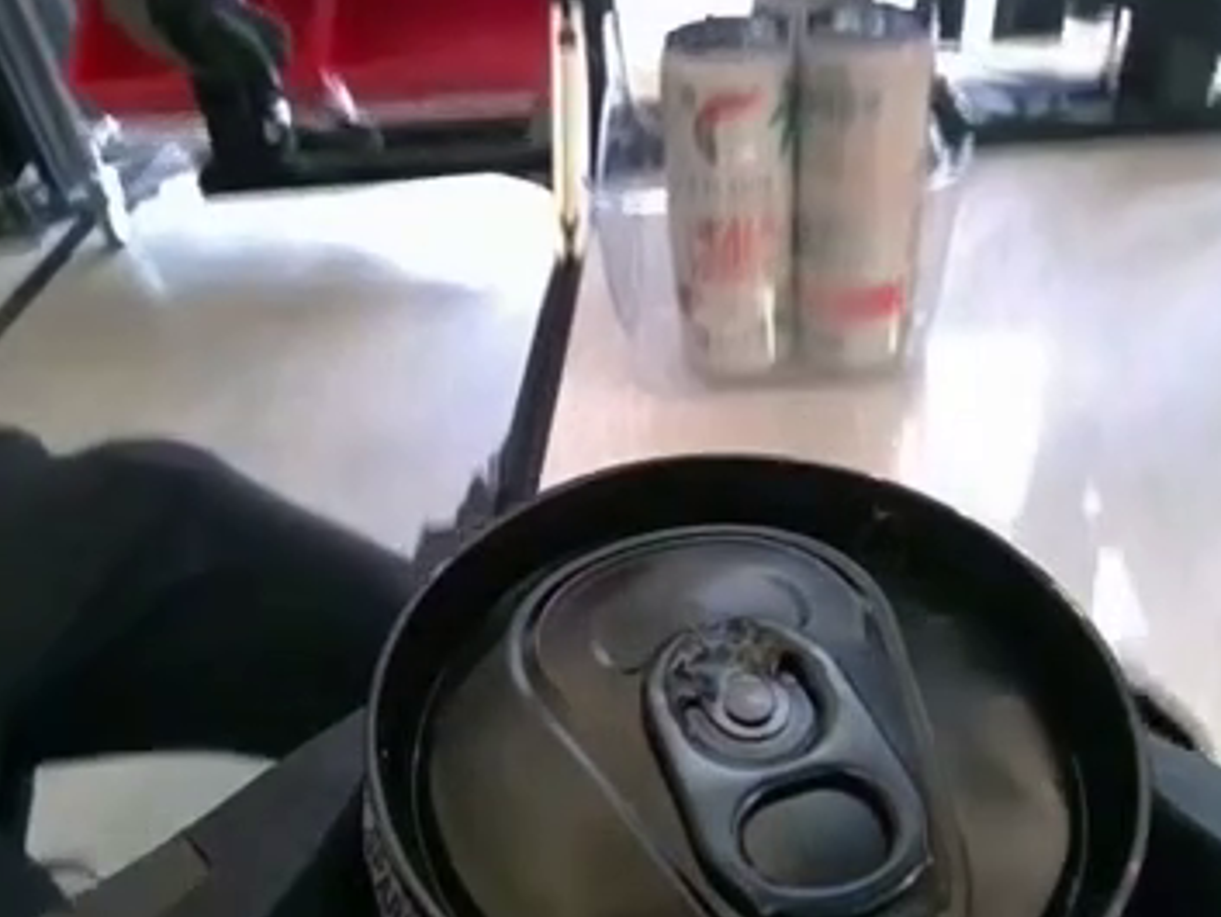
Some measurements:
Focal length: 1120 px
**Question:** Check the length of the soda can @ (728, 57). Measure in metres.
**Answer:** Somewhere around 0.156 metres.

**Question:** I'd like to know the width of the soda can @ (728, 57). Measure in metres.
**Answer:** About 0.052 metres across.

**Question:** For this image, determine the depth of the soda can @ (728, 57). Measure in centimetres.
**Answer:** It's 44.4 centimetres away.

